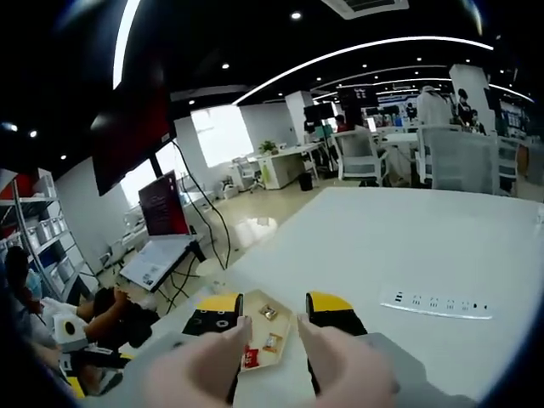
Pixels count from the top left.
Quick check: how far is the surface at (218, 264) from the surface at (304, 169)?
a: 797 centimeters
b: 428 centimeters
Answer: b
i need the depth for the surface at (258, 214)
a: 1326 centimeters
b: 630 centimeters
c: 299 centimeters
d: 2791 centimeters
Answer: c
Now find how far the surface at (312, 65) is from the surface at (258, 214).
a: 407 centimeters
b: 190 centimeters
Answer: a
